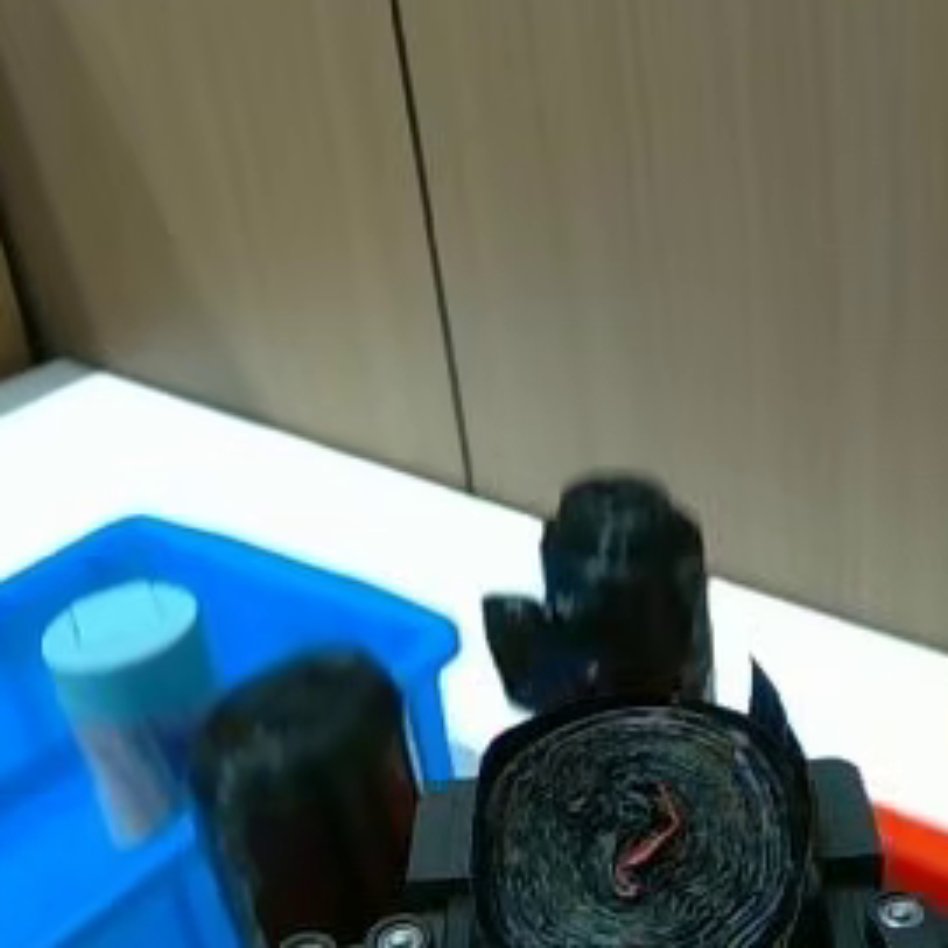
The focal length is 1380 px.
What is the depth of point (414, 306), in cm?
66.8
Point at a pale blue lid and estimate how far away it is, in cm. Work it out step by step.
Position in the image: (131, 659)
Edge pixels: (50, 674), (204, 638)
Size in pixels = sqrt((204 - 50)^2 + (674 - 638)^2) = 158 px
Actual size ≈ 4.7 cm
Depth = focal length * actual size / size in pixels = 1380 * 4.7 / 158 = 41.1 cm
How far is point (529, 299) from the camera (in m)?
0.614
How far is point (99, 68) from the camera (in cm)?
76.5
